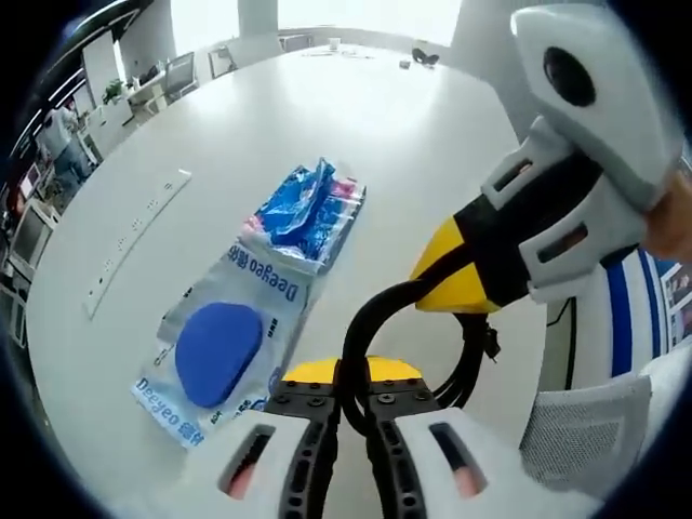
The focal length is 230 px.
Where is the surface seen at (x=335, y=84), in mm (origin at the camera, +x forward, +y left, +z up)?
(523, 50, 502)

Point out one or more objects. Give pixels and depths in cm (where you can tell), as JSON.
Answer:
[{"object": "long white strip", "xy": [135, 238]}, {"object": "white round table", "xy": [433, 141], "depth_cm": 38.4}, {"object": "clear plastic pouch", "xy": [222, 346]}]

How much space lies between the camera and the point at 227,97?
480 mm

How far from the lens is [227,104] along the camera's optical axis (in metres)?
0.448

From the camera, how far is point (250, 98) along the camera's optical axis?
18.16 inches

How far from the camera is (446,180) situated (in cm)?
32.3

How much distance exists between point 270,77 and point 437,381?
92.9 cm

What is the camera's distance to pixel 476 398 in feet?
0.562

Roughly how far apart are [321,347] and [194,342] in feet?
0.411

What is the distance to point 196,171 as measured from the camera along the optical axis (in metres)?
0.299

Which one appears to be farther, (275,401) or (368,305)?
(368,305)

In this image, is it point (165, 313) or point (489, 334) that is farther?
point (165, 313)

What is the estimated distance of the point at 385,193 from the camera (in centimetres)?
29.3

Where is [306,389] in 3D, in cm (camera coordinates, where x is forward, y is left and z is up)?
(7.3, 1.7, -4.9)

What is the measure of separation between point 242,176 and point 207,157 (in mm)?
119

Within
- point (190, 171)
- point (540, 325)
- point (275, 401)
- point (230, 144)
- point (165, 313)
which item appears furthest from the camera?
point (230, 144)

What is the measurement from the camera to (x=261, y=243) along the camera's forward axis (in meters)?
0.205

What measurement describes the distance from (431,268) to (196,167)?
15.80 inches
